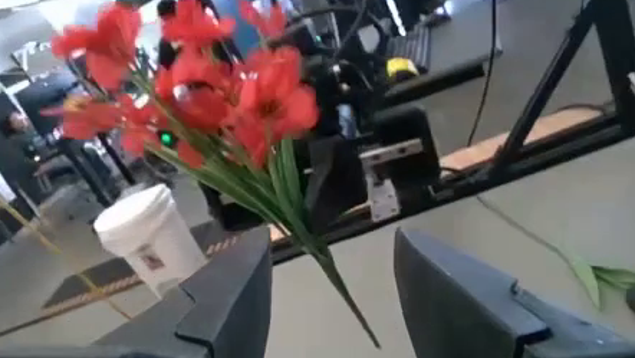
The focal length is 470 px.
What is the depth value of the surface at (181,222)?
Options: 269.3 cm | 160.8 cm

269.3 cm

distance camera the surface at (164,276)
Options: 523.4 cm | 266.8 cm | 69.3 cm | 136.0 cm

266.8 cm

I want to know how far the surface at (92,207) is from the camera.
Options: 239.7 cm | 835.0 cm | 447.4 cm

447.4 cm

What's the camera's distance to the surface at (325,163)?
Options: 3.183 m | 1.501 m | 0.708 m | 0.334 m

0.334 m

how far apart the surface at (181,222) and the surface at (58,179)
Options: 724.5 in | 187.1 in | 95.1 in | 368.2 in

95.1 in

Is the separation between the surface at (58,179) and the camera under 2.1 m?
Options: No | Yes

No

